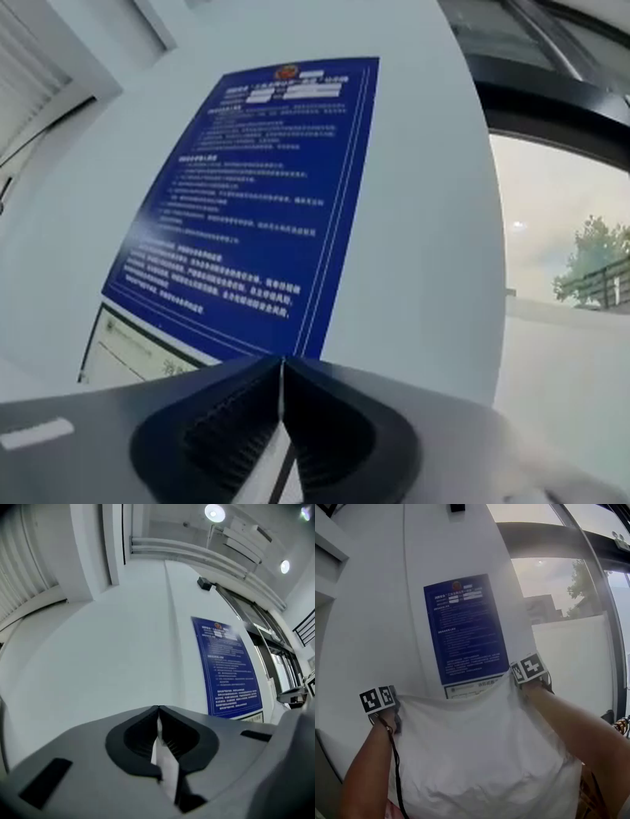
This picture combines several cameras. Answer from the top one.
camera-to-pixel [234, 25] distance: 55.8 cm
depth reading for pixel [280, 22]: 45.8 cm
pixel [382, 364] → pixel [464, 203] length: 16.1 cm
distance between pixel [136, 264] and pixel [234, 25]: 82.1 cm
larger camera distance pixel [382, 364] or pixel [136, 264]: pixel [136, 264]
